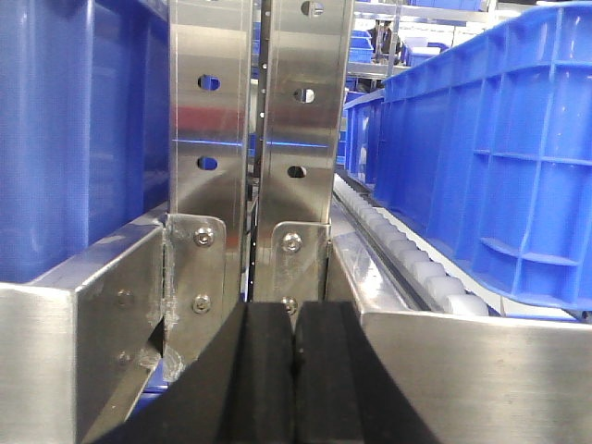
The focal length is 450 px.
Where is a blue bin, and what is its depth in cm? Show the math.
Location: (486, 164)
Edges: (482, 34), (482, 283)
Span in pixels = 283 - 34 = 249 px
Real span: about 16.1 cm
Distance = focal length * real span / span in pixels = 450 * 16.1 / 249 = 29.1 cm
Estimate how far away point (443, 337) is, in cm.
16.8
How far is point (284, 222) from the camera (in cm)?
27.2
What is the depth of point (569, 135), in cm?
23.6
